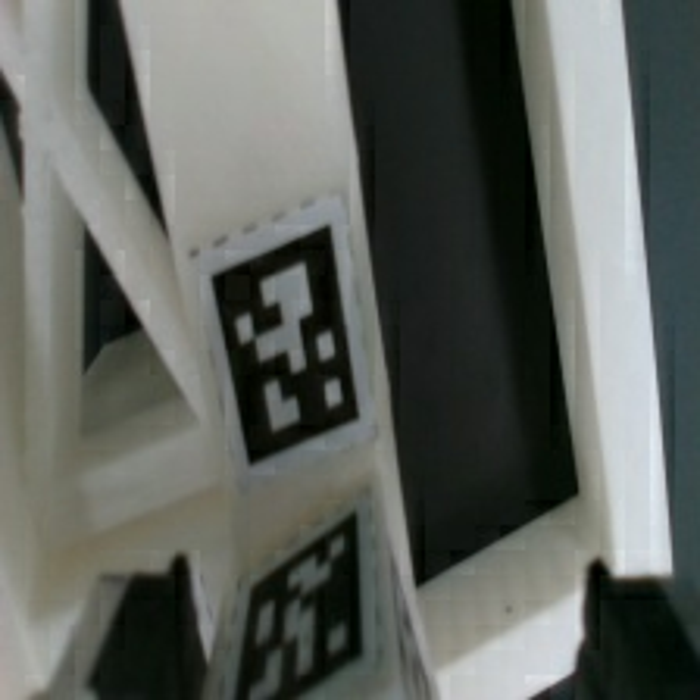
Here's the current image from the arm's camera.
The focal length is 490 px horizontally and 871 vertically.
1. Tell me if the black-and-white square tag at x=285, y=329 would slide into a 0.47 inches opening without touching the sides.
nope
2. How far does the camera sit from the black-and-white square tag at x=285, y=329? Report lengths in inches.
3.3
